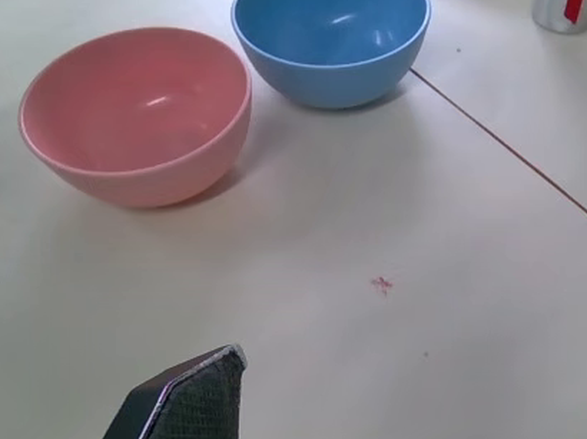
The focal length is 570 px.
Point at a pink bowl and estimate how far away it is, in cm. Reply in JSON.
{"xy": [136, 115], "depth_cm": 36.9}
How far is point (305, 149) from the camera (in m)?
0.37
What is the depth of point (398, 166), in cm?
36.9
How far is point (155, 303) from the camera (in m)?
0.31
